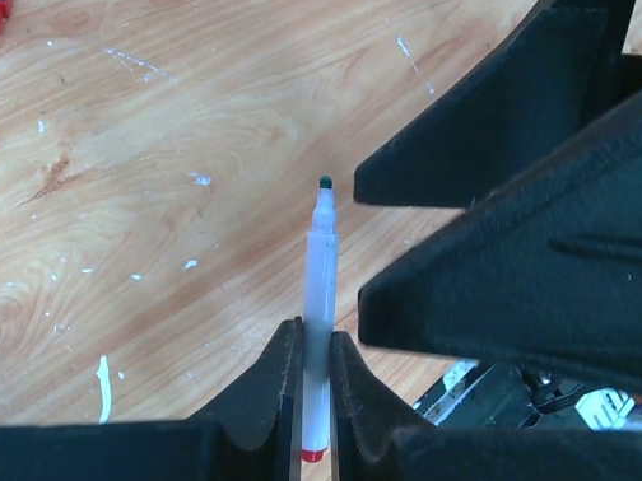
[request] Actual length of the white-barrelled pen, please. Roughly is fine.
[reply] 9 centimeters
